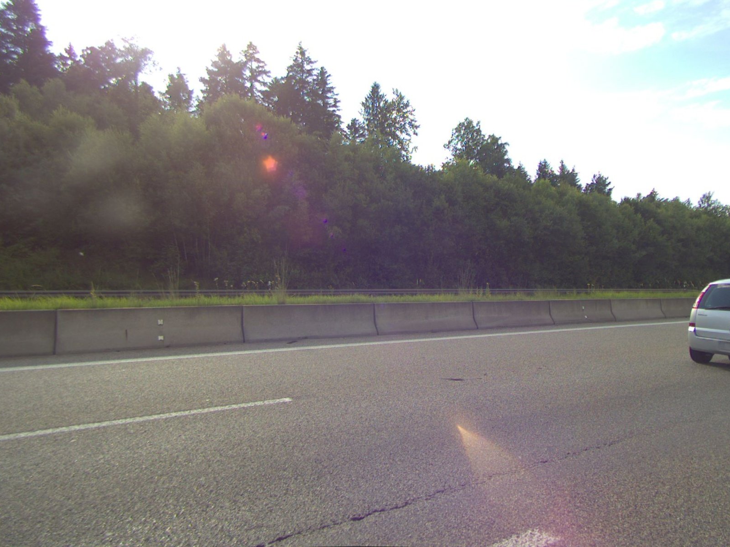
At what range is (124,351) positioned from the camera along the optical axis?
835cm

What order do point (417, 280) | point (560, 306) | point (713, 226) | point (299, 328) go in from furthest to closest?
point (713, 226), point (417, 280), point (560, 306), point (299, 328)

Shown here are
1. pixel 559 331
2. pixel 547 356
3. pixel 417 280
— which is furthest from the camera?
pixel 417 280

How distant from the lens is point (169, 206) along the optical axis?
94.2 ft

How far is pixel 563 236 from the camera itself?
47566mm

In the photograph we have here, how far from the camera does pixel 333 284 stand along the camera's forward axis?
3507 centimetres

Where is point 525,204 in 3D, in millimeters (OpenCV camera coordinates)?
(16978, -6980, 47580)

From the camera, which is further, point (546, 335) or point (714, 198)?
point (714, 198)

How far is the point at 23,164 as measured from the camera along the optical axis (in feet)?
104

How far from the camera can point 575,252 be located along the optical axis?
5024 centimetres

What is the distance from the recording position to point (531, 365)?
24.9 ft

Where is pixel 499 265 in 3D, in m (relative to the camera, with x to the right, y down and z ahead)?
(13.03, -0.69, 43.55)

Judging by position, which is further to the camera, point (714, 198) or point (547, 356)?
point (714, 198)

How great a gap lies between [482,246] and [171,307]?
36626 mm

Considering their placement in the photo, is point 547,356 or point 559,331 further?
point 559,331

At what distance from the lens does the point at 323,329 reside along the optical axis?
1105 cm

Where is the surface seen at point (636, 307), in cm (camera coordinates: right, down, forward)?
(1097, 133, 1816)

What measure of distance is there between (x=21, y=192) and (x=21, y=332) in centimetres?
2588

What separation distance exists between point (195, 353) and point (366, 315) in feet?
15.5

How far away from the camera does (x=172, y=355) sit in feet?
26.2

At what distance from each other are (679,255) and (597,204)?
16.6 m

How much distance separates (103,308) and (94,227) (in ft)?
84.3

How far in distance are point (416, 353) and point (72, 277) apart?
25875 millimetres
